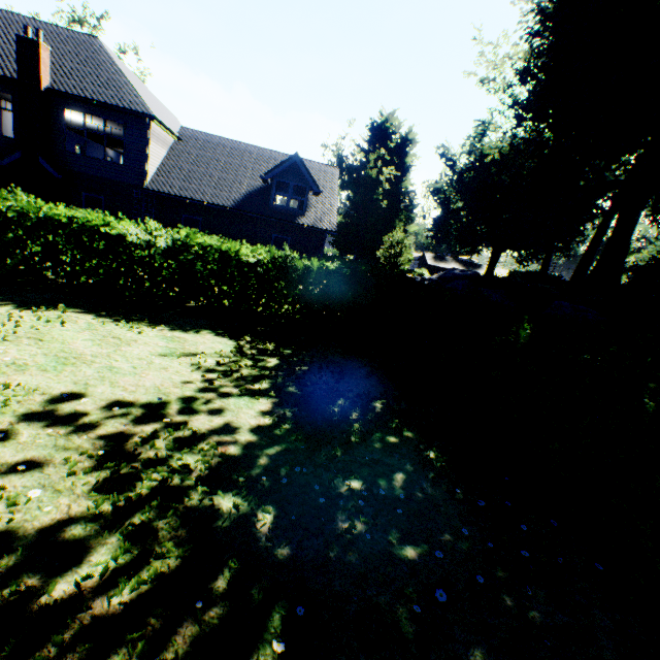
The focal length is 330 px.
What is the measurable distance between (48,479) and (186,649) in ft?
7.80

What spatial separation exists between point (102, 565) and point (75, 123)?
29.2 meters

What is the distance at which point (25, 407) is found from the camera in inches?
181

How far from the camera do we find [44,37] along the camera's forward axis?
1819cm

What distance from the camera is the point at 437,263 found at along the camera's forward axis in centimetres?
6725

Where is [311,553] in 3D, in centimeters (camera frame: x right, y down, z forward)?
(-18, 225, 333)

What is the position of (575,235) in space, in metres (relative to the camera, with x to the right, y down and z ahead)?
(39.64, -15.21, 53.19)

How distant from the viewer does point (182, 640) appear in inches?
95.7

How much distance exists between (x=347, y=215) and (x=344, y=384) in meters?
50.9

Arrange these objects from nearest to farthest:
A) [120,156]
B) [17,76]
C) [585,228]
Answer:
[17,76]
[120,156]
[585,228]

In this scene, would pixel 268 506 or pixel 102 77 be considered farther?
pixel 102 77

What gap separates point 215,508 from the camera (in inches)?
138

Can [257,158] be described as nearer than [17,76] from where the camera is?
No

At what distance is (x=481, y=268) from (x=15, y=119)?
71.3 meters

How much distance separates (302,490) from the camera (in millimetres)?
4051

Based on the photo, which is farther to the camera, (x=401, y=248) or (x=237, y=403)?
(x=401, y=248)

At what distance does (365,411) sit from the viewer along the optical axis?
6340 millimetres

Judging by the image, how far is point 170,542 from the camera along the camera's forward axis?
300cm

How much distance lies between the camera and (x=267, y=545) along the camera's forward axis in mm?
3311

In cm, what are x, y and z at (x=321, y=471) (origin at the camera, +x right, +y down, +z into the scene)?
(-12, 194, 452)

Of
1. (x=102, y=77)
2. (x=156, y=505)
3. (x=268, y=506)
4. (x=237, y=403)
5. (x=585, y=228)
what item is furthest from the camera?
(x=585, y=228)

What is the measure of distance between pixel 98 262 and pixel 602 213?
47.4 metres

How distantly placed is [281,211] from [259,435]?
1652 centimetres
